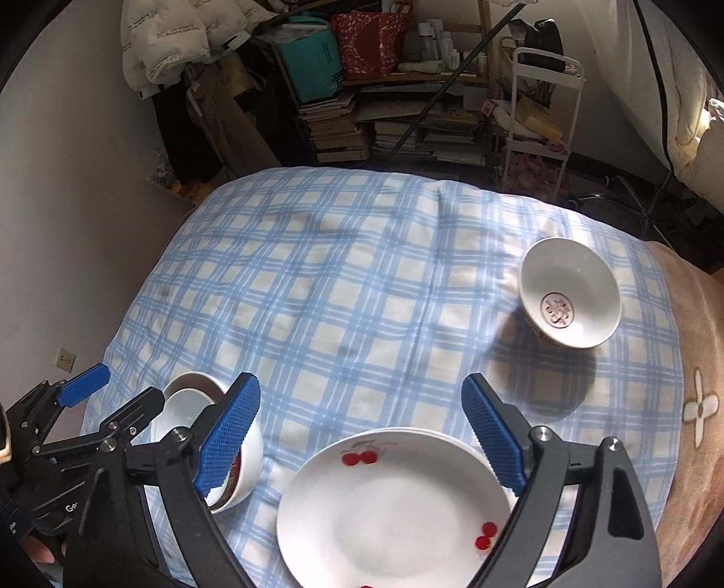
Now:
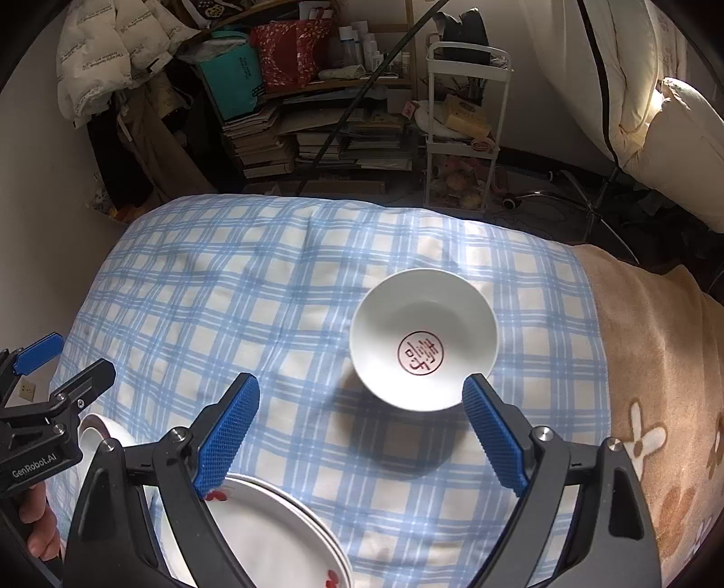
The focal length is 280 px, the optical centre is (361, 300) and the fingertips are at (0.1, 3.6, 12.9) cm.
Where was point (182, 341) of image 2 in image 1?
[317, 294]
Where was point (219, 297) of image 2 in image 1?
[360, 253]
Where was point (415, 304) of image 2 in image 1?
[553, 268]
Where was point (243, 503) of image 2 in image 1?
[406, 457]
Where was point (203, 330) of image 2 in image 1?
[345, 284]
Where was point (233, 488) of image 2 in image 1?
[391, 443]
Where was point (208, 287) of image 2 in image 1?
[344, 244]
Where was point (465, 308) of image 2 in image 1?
[592, 275]
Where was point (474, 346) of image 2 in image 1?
[599, 305]
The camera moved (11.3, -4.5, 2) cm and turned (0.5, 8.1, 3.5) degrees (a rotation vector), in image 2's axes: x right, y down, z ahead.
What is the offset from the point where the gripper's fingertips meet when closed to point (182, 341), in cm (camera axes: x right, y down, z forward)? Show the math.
Same point in image 1: (317, 294)
Lens distortion: too large to triangulate
Depth ≈ 26.8 cm
Right of the camera ≈ -20.3 cm
Down from the camera ≈ 4.7 cm
Offset = (right, down, depth) - fingertips = (-20.3, 4.7, 26.8) - (0.1, 3.6, 12.9) = (-20.4, 1.1, 13.9) cm
Between the fingers? no
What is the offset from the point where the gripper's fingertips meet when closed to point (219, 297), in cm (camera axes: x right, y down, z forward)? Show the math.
Same point in image 1: (360, 253)
Lens distortion: too large to triangulate
Depth ≈ 29.1 cm
Right of the camera ≈ -16.3 cm
Down from the camera ≈ -0.3 cm
Offset = (right, down, depth) - fingertips = (-16.3, -0.3, 29.1) - (0.1, 3.6, 12.9) = (-16.4, -3.9, 16.2) cm
Between the fingers? no
